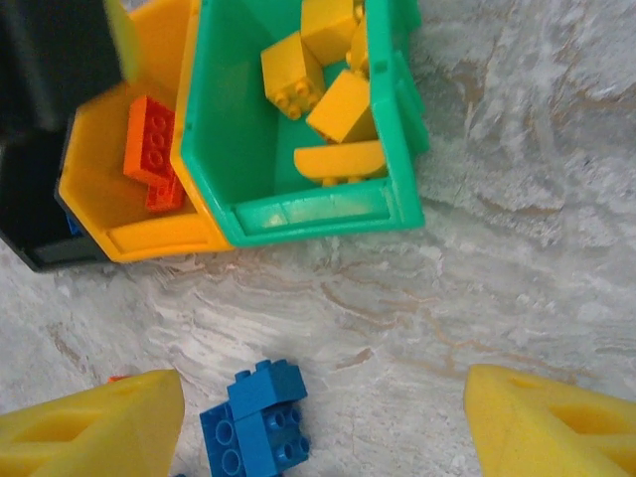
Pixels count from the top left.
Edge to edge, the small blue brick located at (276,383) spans 2.4 centimeters.
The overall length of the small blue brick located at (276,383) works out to 4.2 centimeters.
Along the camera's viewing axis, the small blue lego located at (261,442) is 20.2 centimeters out.
